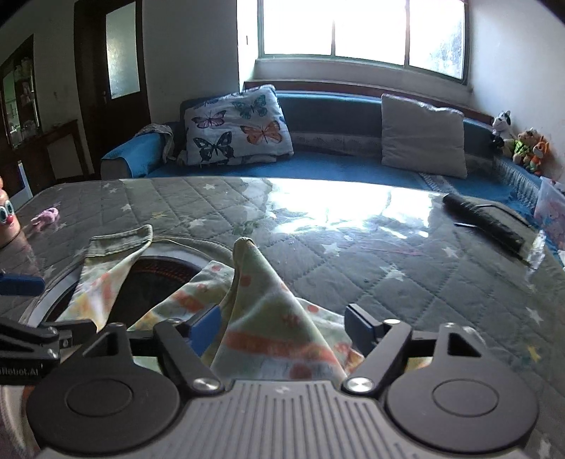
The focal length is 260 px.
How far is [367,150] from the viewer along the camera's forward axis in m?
1.562

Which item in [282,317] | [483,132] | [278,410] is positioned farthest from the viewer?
[483,132]

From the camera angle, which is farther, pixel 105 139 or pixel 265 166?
pixel 105 139

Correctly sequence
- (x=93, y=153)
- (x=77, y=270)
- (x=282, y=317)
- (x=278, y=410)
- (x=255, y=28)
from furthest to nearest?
(x=93, y=153) → (x=255, y=28) → (x=77, y=270) → (x=282, y=317) → (x=278, y=410)

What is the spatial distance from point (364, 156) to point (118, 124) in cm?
225.7

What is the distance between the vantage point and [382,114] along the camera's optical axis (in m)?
1.420

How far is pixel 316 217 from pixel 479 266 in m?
0.229

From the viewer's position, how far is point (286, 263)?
274 mm

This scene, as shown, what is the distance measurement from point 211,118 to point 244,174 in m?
0.467

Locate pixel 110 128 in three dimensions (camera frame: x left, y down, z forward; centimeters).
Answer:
(173.7, -117.5, 202.2)

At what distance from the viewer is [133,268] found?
0.269 meters

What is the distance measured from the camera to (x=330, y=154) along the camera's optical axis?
156.8 cm

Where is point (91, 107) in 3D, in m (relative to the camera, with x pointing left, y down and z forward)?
(1.925, -1.382, 1.818)

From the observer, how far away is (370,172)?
1.364 meters

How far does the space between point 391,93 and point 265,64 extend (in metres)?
1.142

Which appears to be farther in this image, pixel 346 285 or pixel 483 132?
pixel 483 132

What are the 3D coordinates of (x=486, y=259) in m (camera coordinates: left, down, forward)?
(-0.268, 0.019, 0.270)

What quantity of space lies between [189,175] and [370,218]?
3.941 ft

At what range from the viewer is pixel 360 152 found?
157.5cm

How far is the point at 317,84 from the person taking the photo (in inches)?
69.08

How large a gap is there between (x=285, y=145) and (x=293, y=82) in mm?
764

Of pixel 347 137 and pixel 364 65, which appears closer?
pixel 347 137

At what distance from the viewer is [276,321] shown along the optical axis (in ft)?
0.547
